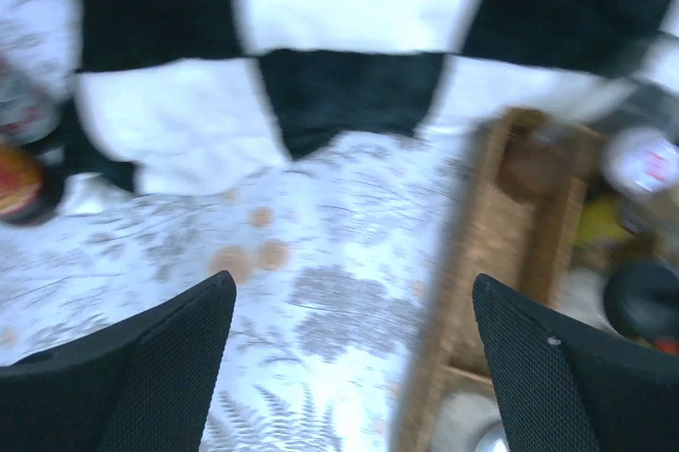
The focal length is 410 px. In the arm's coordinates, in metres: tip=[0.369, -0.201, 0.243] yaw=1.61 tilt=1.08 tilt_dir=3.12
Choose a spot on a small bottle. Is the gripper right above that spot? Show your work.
Small bottle: pixel (10, 188)
Where the gripper would land: (326, 301)
Offset right in the image: about -0.244 m
Offset up in the image: about 0.080 m
Image right, in the arm's axes = (cos(yaw), sin(yaw)) = (cos(1.61), sin(1.61)) = (-0.039, 0.999)
Image up, in the arm's axes = (-sin(yaw), cos(yaw)) = (-0.999, -0.039)
Move = offset right * image right + offset up * image up = -0.244 * (-0.039, 0.999) + 0.080 * (-0.999, -0.039) = (-0.070, -0.247) m
Goal = tip + move = (0.369, -0.201) + (-0.070, -0.247) = (0.299, -0.448) m
Distance to move = sqrt((-0.070)^2 + (-0.247)^2) = 0.257 m
Lined up (within 0.02 m)? 0.257 >= 0.02, so no
